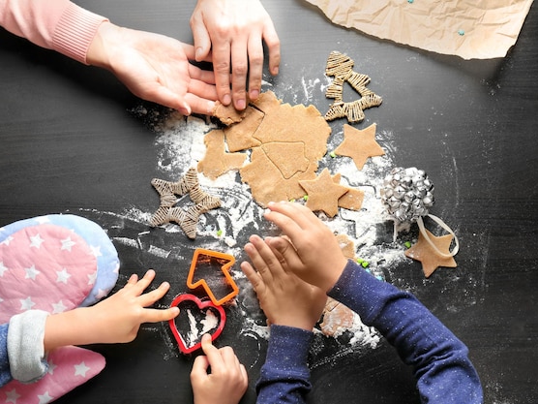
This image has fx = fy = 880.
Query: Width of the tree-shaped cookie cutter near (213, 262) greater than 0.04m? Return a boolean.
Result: True
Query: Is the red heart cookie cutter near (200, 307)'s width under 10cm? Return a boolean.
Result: True
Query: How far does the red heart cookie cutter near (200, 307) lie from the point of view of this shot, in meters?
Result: Roughly 1.004m.
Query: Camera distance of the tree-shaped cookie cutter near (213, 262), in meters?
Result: The camera is 1.022m from the tree-shaped cookie cutter near (213, 262).
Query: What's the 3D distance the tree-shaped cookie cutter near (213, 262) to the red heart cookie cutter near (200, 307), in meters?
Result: 0.055m or so.
